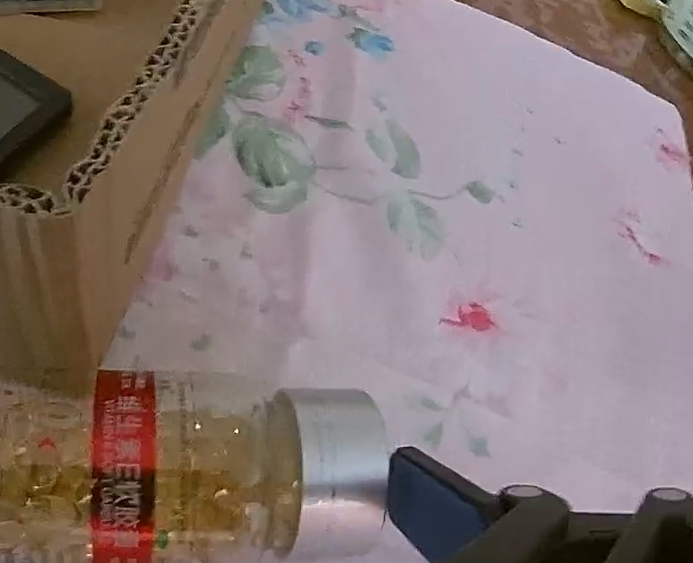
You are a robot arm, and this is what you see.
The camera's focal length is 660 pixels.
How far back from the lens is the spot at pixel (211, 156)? The camera sees the spot at pixel (211, 156) at a depth of 215 mm.
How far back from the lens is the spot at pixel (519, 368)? The camera sees the spot at pixel (519, 368) at a depth of 206 mm.
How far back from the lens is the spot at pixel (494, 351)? The camera sees the spot at pixel (494, 351) at a depth of 206 mm.
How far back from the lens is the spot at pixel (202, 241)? The camera sees the spot at pixel (202, 241) at a depth of 195 mm.
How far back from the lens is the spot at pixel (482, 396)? The camera sees the spot at pixel (482, 396) at a depth of 196 mm.
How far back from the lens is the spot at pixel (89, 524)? The camera sees the spot at pixel (89, 524) at a depth of 106 mm.
